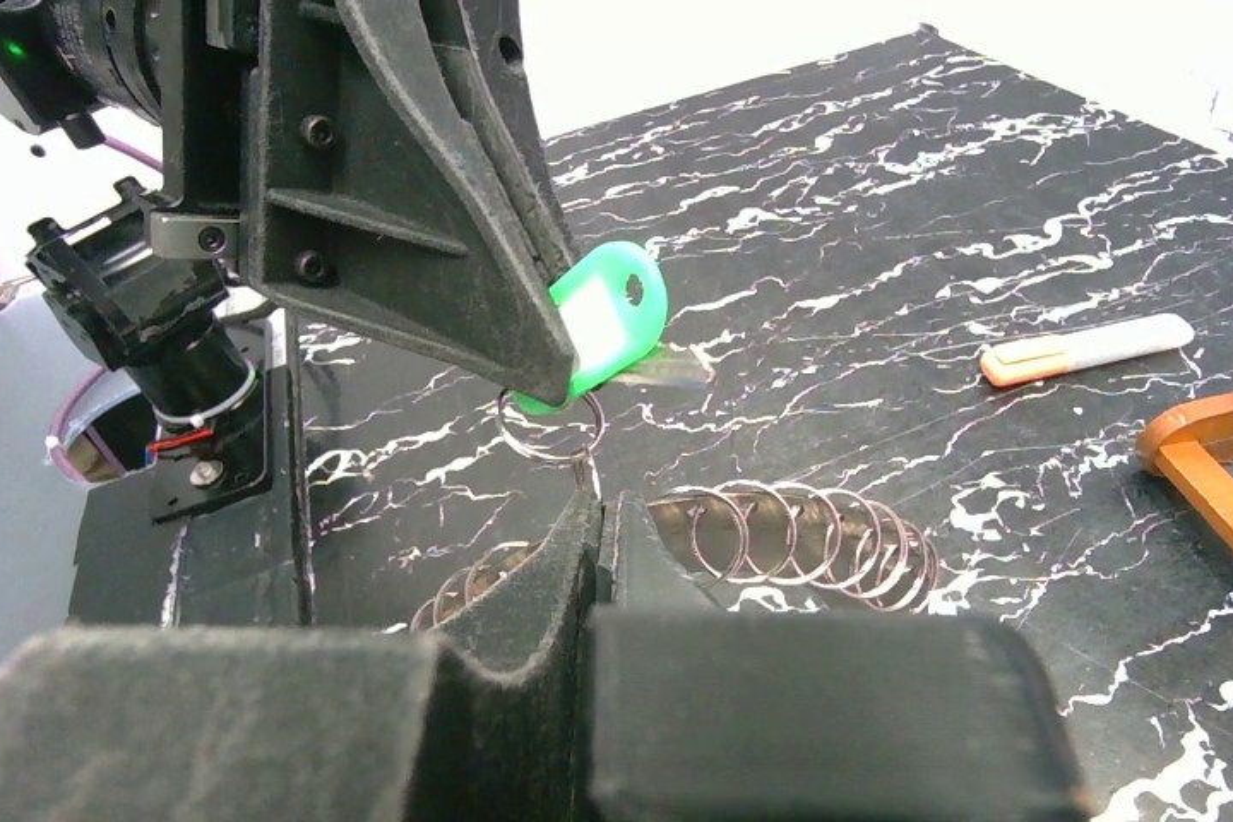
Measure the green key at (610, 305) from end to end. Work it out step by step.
True span ≈ 2.3 cm
Opposite edges: (600, 245), (622, 370)
Span in the image = sqrt((622 - 600)^2 + (370 - 245)^2) = 127 px
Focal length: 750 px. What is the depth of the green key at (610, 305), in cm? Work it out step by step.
Depth = focal length * true span / span in the image = 750 * 2.3 / 127 = 13.6 cm
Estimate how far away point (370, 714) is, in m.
0.03
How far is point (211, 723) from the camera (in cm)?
3.1
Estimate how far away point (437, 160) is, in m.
0.14
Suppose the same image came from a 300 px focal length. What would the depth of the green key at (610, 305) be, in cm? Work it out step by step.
Depth = focal length * true span / span in the image = 300 * 2.3 / 127 = 5.4 cm
